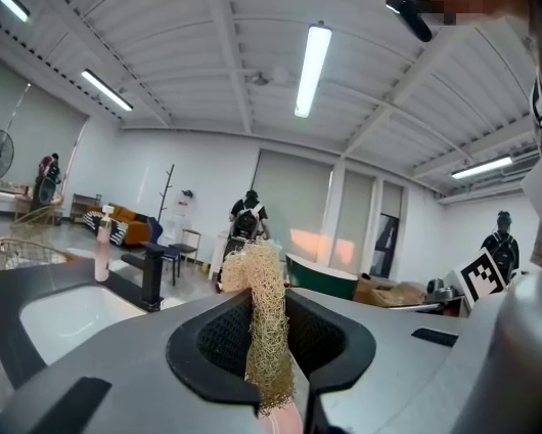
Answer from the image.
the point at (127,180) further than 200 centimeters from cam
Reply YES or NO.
YES

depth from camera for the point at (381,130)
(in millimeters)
~2038 millimeters

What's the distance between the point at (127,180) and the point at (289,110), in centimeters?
~389 centimeters

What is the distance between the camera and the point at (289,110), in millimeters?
~2199 millimeters

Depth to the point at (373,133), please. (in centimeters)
~218 centimeters

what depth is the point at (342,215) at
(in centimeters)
~303 centimeters

